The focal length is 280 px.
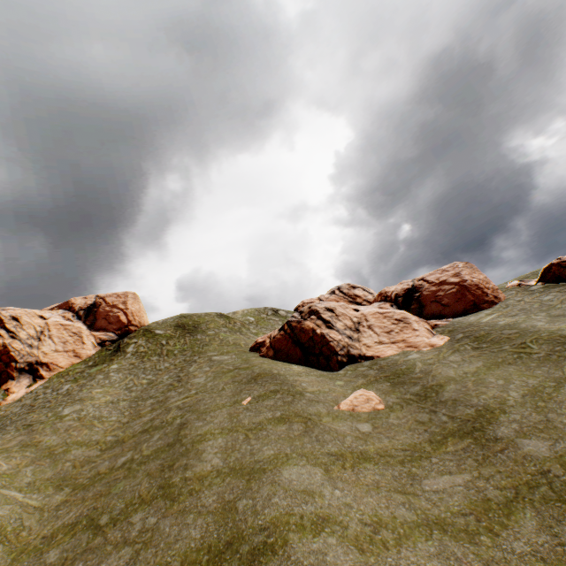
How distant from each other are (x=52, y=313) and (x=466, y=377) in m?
51.0

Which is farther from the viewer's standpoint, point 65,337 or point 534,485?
point 65,337

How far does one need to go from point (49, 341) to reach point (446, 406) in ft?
149

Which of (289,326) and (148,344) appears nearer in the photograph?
(289,326)

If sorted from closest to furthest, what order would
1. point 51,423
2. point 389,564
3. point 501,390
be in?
point 389,564
point 501,390
point 51,423

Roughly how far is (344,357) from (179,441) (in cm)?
1379

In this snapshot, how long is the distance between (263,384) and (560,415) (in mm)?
15622

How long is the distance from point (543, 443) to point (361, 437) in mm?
6722

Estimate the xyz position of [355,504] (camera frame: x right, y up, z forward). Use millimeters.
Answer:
(2449, -7528, 9617)

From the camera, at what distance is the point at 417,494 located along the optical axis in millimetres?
9961

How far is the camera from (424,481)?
10.4 meters

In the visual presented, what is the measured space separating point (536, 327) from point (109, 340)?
48.5 meters

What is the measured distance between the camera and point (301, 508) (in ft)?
30.9

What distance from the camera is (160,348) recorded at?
35.8 metres

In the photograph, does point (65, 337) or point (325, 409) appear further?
point (65, 337)

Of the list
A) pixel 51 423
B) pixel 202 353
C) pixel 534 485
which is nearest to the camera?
pixel 534 485

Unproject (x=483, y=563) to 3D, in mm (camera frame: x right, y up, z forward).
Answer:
(5275, -7395, 7453)

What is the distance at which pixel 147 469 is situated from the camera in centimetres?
1384

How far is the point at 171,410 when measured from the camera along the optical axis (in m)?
20.0

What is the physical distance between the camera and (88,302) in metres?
44.6

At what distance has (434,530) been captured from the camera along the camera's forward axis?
857cm

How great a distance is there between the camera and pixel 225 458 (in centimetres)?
1304

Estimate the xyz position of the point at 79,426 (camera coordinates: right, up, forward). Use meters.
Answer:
(-14.59, -10.28, 20.25)
